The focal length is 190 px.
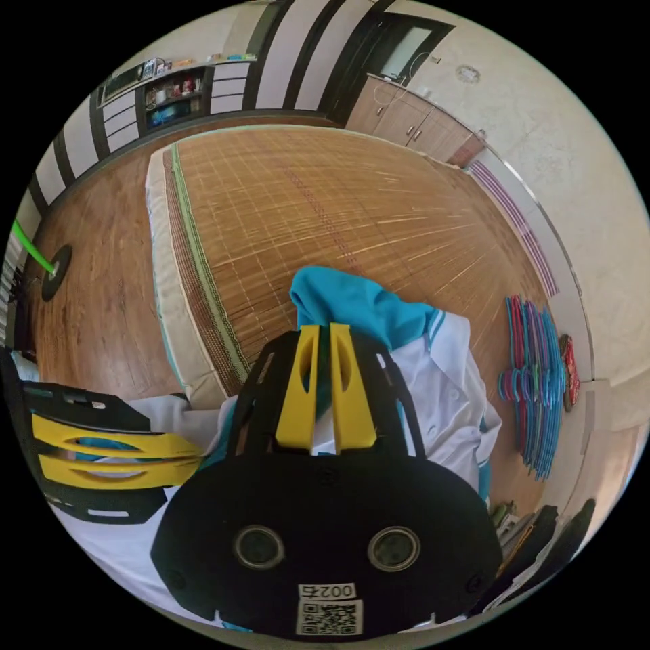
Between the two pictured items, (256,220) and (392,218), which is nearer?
(256,220)

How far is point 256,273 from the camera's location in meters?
0.227

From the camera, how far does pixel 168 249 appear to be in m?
0.199

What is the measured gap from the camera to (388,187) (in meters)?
0.410

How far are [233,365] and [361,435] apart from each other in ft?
0.563

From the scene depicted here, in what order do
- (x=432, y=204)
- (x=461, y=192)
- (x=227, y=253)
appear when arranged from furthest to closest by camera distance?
(x=461, y=192) > (x=432, y=204) > (x=227, y=253)

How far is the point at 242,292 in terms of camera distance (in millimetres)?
214

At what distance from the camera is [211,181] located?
24.7 cm

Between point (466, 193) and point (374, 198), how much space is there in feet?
3.158

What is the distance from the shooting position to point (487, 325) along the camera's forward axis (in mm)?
379

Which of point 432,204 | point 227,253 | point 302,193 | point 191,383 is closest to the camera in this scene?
point 191,383

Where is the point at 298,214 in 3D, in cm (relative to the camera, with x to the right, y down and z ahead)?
(-4.7, -18.8, 27.9)

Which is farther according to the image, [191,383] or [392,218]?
[392,218]

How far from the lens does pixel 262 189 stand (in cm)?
27.3

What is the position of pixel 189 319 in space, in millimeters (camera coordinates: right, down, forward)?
(-159, -10, 185)

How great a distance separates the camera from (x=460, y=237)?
472 millimetres

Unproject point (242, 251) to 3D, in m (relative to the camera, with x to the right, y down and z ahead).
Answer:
(-0.115, -0.104, 0.229)

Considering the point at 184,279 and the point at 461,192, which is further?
the point at 461,192

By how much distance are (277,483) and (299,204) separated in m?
0.357

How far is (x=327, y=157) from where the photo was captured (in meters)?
0.374

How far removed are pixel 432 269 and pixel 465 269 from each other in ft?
0.528

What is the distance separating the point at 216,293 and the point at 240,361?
0.288ft

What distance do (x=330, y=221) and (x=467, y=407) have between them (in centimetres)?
40.2
